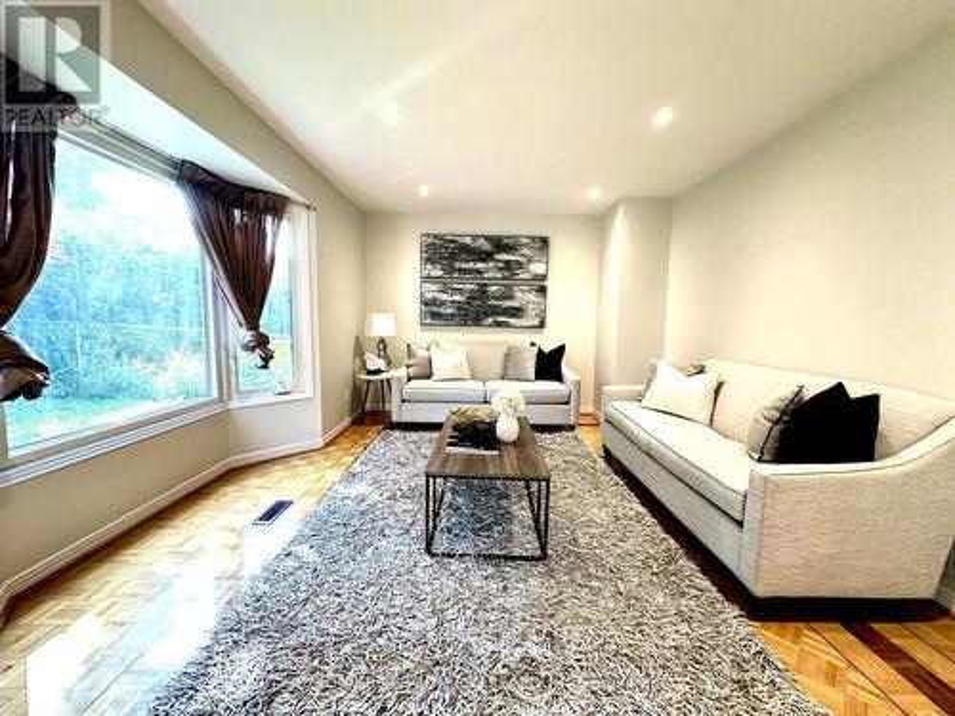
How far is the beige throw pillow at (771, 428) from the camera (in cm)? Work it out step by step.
Opposite edges: (797, 386), (759, 462)
True size ≈ 44.5 cm
Apparent size = sqrt((797 - 759)^2 + (462 - 386)^2) = 85 px
Focal length ≈ 380 px
Distance = focal length * true size / apparent size = 380 * 44.5 / 85 = 198.9 cm
